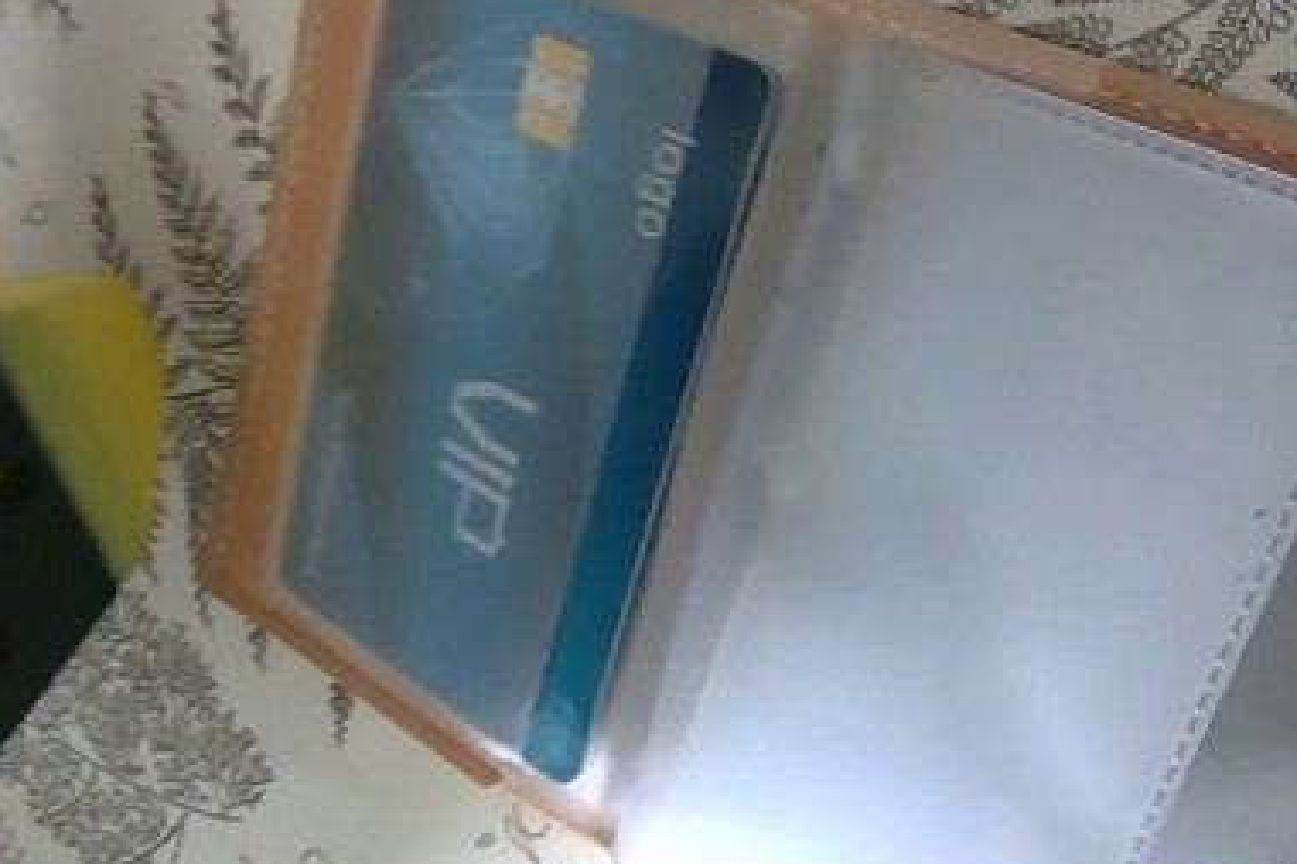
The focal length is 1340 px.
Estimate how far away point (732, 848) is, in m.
0.15
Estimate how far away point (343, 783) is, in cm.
19.0
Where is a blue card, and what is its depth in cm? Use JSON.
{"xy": [558, 151], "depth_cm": 15.2}
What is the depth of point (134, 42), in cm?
18.9
